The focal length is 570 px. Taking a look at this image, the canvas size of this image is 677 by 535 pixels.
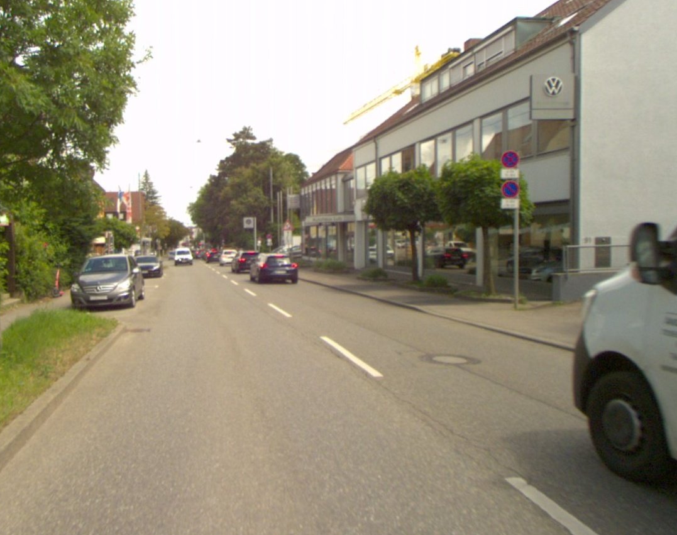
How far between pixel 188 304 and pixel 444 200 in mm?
8027

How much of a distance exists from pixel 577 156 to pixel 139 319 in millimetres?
12386

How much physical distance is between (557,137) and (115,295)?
15340 mm

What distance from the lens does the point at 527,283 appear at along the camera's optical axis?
19.7m

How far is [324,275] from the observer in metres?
28.6

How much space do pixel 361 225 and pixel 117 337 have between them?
27261 mm

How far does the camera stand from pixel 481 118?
21784mm

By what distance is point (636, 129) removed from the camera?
17.1 metres

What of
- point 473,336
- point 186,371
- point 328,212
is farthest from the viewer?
point 328,212

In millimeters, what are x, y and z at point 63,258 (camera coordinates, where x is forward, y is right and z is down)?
(22428, -11641, -403)

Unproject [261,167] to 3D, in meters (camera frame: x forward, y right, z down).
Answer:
(76.45, -10.95, -13.47)

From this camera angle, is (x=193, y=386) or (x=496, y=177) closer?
(x=193, y=386)

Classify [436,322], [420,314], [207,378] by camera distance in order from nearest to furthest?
[207,378], [436,322], [420,314]

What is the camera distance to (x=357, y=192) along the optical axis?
119 feet

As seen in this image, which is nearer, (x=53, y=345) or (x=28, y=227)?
(x=53, y=345)

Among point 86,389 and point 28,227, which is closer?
point 86,389

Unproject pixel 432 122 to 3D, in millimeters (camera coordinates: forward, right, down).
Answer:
(25744, 3754, -6209)

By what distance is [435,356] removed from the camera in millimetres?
8995

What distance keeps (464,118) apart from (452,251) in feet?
53.7

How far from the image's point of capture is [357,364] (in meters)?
8.09

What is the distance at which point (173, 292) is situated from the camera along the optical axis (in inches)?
877

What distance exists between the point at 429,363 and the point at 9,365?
18.8ft

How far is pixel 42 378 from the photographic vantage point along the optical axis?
6.65 metres
